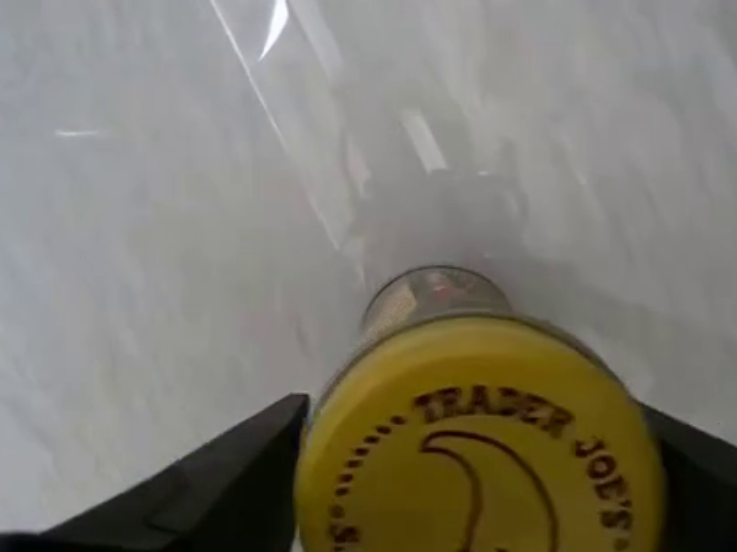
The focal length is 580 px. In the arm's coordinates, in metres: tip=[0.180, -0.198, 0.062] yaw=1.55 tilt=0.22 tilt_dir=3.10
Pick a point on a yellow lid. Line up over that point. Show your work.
Yellow lid: pixel (326, 487)
Spot straight below the gripper: (463, 423)
Offset right in the image: about -0.020 m
Offset up in the image: about 0.005 m, ignoring height (the point only appears below the landing spot because of the viewpoint)
Image right, in the arm's axes = (cos(yaw), sin(yaw)) = (cos(1.55), sin(1.55)) = (0.021, 1.000)
Image up, in the arm's axes = (-sin(yaw), cos(yaw)) = (-1.000, 0.021)
Move = offset right * image right + offset up * image up = -0.020 * (0.021, 1.000) + 0.005 * (-1.000, 0.021) = (-0.005, -0.020) m
Goal = tip + move = (0.180, -0.198) + (-0.005, -0.020) = (0.175, -0.218) m
Distance to move = sqrt((-0.005)^2 + (-0.020)^2) = 0.021 m
Lined up to begin with (within 0.02 m)? 0.021 >= 0.02, so no
